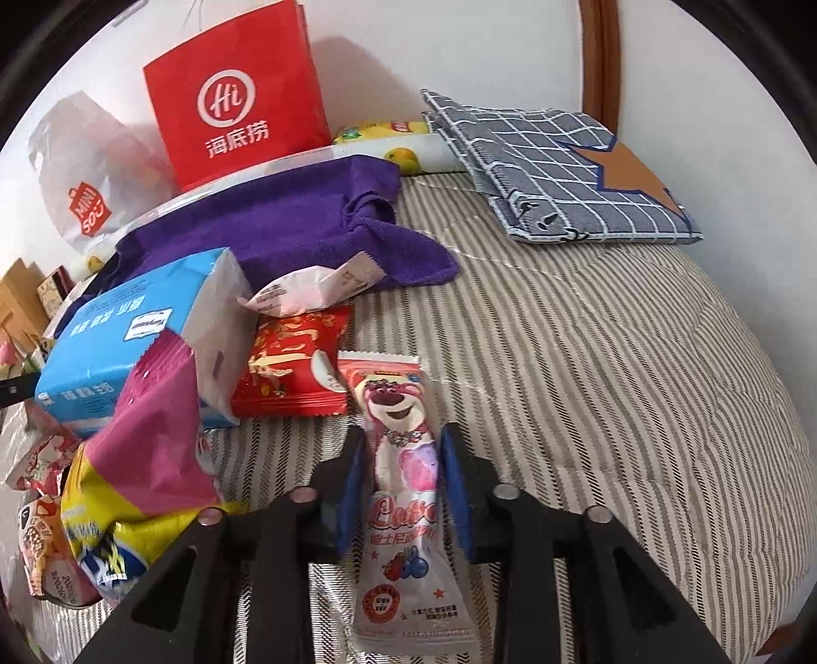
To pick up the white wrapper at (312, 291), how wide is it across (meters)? 0.022 m
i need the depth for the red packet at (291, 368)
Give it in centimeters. 12.7 cm
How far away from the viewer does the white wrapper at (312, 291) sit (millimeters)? 146 mm
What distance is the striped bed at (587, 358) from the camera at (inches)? 5.7 in
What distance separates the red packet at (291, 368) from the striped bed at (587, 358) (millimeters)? 145 mm
